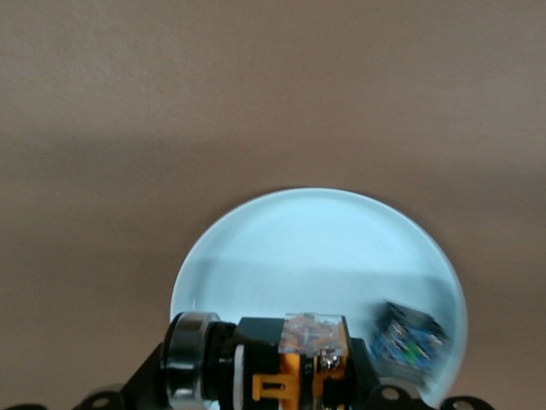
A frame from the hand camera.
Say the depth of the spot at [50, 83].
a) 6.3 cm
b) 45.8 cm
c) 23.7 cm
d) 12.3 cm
c)
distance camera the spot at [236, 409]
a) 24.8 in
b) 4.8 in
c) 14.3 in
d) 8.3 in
b)
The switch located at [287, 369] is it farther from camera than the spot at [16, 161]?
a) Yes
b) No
b)
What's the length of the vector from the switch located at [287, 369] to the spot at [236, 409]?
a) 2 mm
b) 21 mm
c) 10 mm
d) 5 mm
b)
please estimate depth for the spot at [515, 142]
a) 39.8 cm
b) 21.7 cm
b)
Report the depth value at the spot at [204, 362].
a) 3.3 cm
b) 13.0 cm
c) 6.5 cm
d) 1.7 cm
b)
